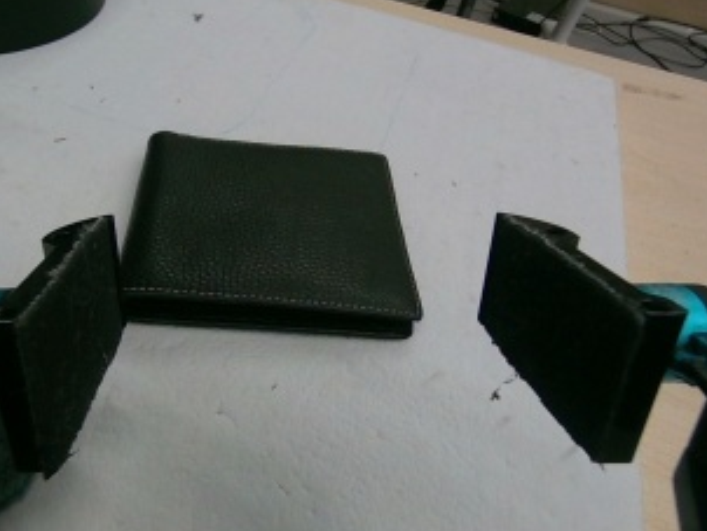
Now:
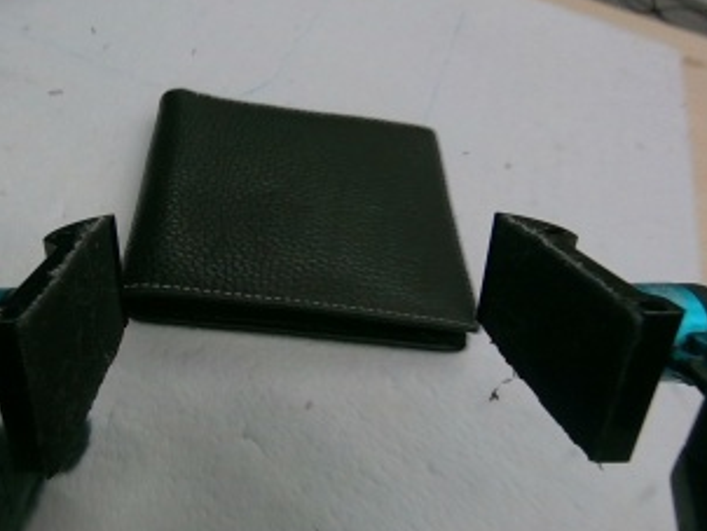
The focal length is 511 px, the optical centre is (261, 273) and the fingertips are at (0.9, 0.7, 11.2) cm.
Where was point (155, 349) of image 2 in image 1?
[144, 345]
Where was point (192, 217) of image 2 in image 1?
[173, 234]
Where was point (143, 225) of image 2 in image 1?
[133, 242]
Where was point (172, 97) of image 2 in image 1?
[158, 138]
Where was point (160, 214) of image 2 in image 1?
[147, 232]
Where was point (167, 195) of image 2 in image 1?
[152, 217]
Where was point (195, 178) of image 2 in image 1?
[176, 203]
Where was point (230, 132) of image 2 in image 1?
[207, 164]
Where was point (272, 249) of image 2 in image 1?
[240, 257]
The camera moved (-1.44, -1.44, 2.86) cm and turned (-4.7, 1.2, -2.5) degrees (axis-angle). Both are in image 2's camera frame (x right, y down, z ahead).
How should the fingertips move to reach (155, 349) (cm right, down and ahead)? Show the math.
Match in image 1: (144, 345)
Lens distortion: small
With the camera's turn undone = (144, 345) rotated by (4.7, -1.2, 2.5) degrees = (132, 298)
Shift in y = 298 - 349 = -51 px
Pixels from centre = 298 - 273 = 25 px
Depth = (focal length * move down - pixels from centre * move ahead) / shift = (511 * (-1.44) - 25 * 2.86) / (-51) = (-735.84 - 71.5) / (-51) = -807.34 / (-51) = 15.8 cm
Right of the camera = (x - centre x) * depth / focal length = (155 - 261) * 15.8 / 511 = -3.3 cm
Down from the camera = (y - centre y) * depth / focal length = (349 - 273) * 15.8 / 511 = 2.3 cm
Offset = (right, down, depth) - fingertips = (-3.3, 2.3, 15.8) - (0.9, 0.7, 11.2) = (-4.2, 1.6, 4.6) cm
Between the fingers? no
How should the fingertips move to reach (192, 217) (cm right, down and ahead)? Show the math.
Match in image 1: (173, 234)
Lens distortion: small
With the camera's turn undone = (173, 234) rotated by (4.7, -1.2, 2.5) degrees = (164, 187)
Shift in y = 187 - 217 = -30 px
Pixels from centre = 187 - 273 = -86 px
Depth = (focal length * move down - pixels from centre * move ahead) / shift = (511 * (-1.44) - (-86) * 2.86) / (-30) = (-735.84 - (-245.96)) / (-30) = -489.88 / (-30) = 16.3 cm
Right of the camera = (x - centre x) * depth / focal length = (192 - 261) * 16.3 / 511 = -2.2 cm
Down from the camera = (y - centre y) * depth / focal length = (217 - 273) * 16.3 / 511 = -1.8 cm
Offset = (right, down, depth) - fingertips = (-2.2, -1.8, 16.3) - (0.9, 0.7, 11.2) = (-3.1, -2.5, 5.1) cm
Between the fingers? no
